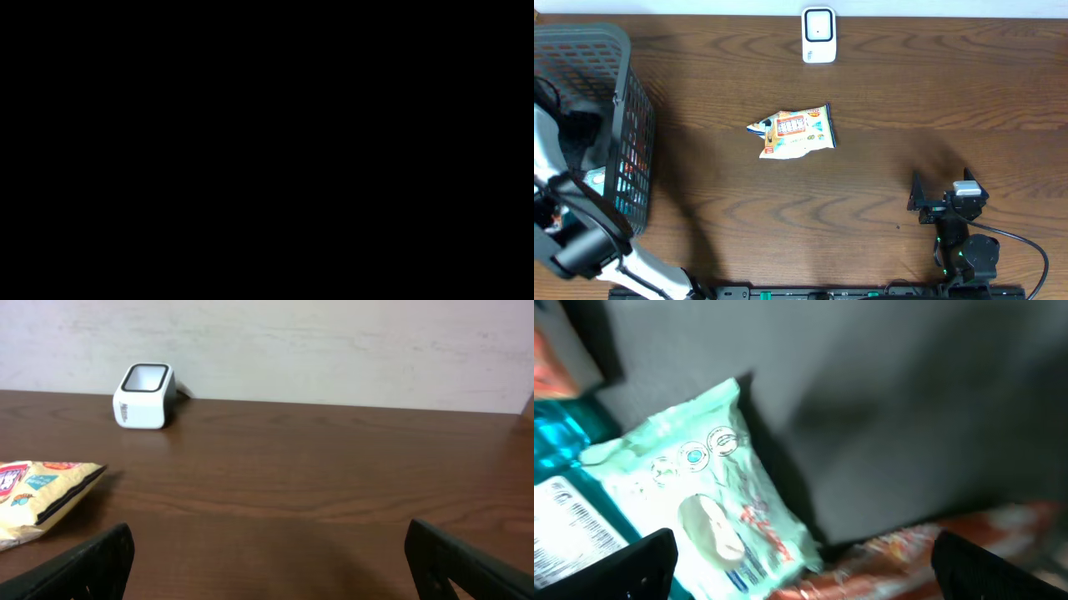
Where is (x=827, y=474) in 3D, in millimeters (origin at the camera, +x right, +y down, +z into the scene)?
(15, 15, 163)

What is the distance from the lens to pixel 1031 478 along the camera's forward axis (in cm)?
16.9

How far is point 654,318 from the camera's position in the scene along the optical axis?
132mm

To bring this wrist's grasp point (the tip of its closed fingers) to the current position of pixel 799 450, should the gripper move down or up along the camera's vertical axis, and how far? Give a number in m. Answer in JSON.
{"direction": "up", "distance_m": 0.034}

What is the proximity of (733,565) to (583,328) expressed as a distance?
140 mm

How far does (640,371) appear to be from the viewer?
0.14m

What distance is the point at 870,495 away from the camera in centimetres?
16.8

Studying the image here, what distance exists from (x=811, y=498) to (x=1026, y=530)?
0.415 feet

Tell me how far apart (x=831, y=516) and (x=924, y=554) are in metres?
0.06

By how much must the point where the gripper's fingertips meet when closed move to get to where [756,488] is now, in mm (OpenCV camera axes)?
(-23, -13, 48)

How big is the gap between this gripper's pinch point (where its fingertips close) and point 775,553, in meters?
0.06

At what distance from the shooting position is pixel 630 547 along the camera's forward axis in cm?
7.9

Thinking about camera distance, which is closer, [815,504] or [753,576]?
[753,576]

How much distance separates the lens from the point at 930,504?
17.1 centimetres

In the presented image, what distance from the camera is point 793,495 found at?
166 millimetres

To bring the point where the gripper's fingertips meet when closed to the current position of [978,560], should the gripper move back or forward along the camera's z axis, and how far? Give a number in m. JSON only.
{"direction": "back", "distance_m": 0.023}

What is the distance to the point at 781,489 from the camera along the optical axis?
0.17 m

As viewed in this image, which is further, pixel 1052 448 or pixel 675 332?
pixel 1052 448

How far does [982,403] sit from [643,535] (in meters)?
0.20

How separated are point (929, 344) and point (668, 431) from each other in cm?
14.3

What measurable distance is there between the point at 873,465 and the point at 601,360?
15.8 centimetres

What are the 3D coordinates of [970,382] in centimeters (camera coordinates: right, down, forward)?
(9.4, -3.8, 15.0)

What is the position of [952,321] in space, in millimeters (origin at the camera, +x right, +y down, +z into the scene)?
(79, -67, 140)

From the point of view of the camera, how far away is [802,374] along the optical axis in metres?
0.14

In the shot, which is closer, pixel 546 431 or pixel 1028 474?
pixel 546 431
